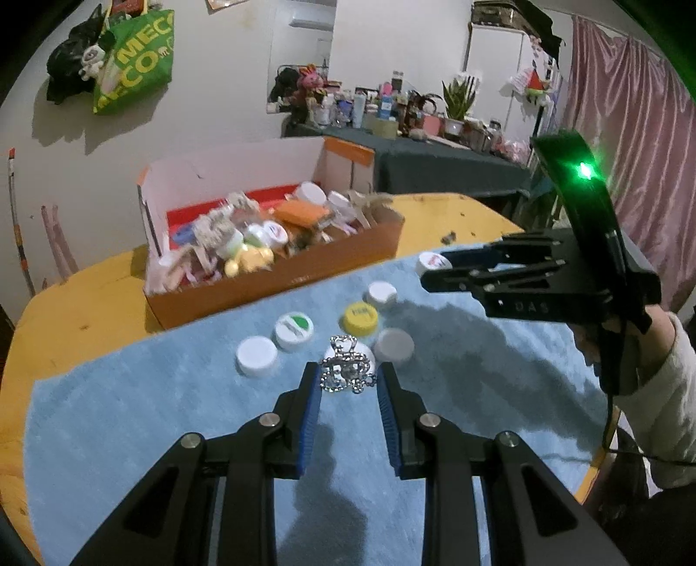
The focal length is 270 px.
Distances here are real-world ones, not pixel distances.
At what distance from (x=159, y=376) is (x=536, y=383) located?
0.331 meters

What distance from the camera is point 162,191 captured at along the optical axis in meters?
0.278

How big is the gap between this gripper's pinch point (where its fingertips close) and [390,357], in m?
0.076

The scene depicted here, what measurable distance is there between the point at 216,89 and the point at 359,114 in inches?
24.67

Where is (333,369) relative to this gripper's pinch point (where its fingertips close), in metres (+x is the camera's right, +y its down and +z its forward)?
(-0.007, -0.003, -0.007)

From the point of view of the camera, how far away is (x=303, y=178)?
396 millimetres

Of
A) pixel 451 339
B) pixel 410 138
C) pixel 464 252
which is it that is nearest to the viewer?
pixel 464 252

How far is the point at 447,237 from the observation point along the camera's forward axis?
15.05 inches

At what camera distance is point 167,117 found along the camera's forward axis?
0.685m

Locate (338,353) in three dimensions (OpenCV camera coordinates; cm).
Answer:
(-0.5, 2.5, 12.7)

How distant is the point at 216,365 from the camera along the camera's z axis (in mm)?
186

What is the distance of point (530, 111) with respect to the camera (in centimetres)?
110.9

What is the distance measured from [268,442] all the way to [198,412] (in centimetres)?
12.5

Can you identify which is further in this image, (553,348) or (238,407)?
(553,348)

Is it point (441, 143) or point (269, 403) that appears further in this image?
point (441, 143)

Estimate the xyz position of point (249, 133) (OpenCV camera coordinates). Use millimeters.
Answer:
(-438, -745, 950)

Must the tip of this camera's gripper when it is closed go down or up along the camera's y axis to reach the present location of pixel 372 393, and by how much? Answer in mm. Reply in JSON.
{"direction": "down", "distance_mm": 32}

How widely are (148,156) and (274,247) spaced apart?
1039 millimetres

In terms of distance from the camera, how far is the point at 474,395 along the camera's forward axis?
18.9 cm

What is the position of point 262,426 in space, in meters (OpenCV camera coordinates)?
(-0.026, 0.038, 0.072)

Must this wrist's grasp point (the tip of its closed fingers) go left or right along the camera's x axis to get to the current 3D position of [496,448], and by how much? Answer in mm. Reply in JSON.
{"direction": "right", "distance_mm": 43}

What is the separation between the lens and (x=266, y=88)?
32.93 inches

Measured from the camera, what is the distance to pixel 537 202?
1609 millimetres

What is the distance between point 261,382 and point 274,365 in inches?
0.64

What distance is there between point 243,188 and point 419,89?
57.02 inches

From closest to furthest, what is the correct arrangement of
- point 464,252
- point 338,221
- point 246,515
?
point 246,515
point 464,252
point 338,221

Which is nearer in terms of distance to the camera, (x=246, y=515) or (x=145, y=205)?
(x=246, y=515)
